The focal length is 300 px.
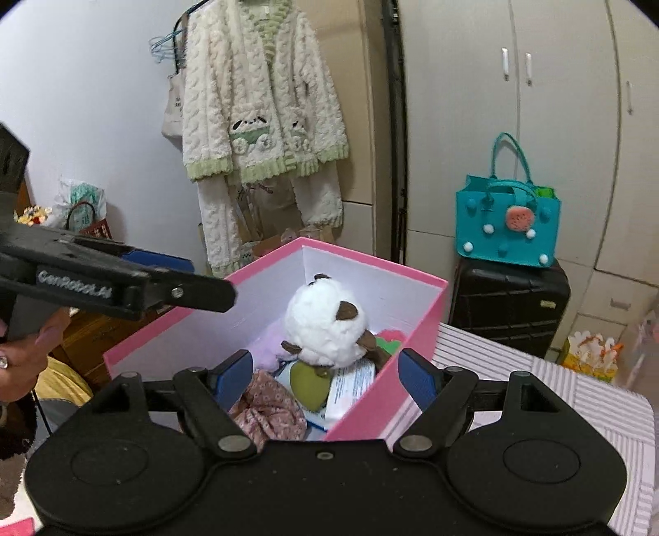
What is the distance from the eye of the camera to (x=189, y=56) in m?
0.61

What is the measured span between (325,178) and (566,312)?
106.4cm

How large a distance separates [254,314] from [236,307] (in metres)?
0.03

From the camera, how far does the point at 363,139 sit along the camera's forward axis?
3.463 feet

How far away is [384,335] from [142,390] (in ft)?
0.98

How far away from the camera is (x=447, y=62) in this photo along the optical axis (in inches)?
26.64

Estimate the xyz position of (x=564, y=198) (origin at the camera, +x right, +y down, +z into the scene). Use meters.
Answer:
(0.745, -0.271, 0.703)

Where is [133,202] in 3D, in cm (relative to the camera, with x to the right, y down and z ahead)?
(-84.7, -36.8, 113.3)

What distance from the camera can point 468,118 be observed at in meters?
0.74

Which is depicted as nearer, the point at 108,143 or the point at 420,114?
the point at 420,114

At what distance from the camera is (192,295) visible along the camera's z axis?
152 millimetres

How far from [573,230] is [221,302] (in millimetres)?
1045

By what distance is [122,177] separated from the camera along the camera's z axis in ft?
3.46

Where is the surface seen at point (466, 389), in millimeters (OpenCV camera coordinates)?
(43, 31, 81)

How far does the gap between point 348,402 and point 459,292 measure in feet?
2.19

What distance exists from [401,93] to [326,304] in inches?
34.22

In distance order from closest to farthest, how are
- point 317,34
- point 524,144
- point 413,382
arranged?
point 413,382
point 524,144
point 317,34

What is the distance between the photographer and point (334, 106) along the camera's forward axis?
92.1cm

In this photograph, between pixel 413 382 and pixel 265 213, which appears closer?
pixel 413 382

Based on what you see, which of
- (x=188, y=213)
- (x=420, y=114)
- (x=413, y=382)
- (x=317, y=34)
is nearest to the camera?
(x=413, y=382)

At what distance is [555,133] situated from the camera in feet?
2.05

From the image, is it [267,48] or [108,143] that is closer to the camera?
[267,48]

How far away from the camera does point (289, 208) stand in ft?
4.49
